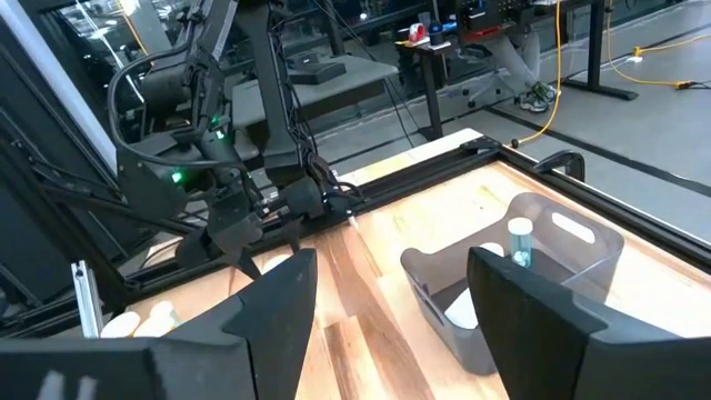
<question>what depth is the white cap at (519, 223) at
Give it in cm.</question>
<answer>The depth is 42.3 cm.</answer>
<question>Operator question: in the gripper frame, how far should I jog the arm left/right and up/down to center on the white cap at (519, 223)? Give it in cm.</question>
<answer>It's 17.1 cm to the right and 12.1 cm down.</answer>
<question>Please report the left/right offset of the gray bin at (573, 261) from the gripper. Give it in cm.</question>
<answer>Roughly 22.8 cm to the right.</answer>
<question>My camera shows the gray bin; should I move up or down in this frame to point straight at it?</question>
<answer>Should be down.</answer>
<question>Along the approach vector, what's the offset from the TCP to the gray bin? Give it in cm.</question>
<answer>The gray bin is 26.3 cm ahead.</answer>
